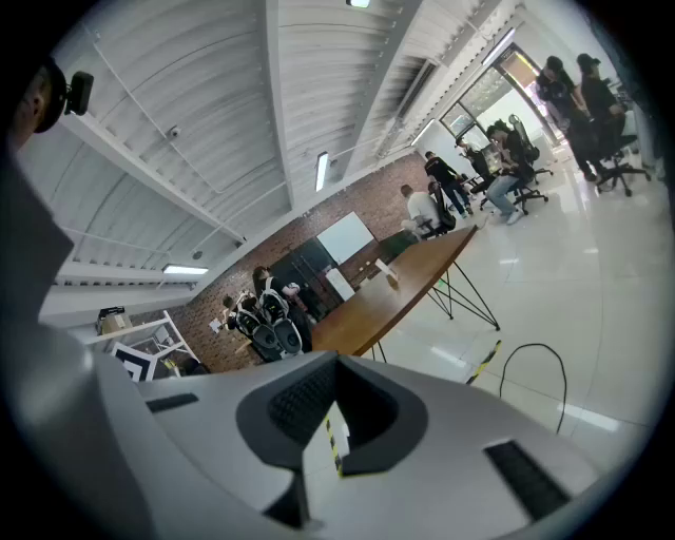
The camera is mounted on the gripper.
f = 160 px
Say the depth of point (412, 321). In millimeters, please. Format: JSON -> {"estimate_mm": 1510}
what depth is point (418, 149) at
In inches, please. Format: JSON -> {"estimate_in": 167.9}
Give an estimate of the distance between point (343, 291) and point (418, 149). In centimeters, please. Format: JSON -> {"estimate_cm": 524.4}
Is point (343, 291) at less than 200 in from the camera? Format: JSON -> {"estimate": true}
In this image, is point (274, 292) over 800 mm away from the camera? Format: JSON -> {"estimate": true}
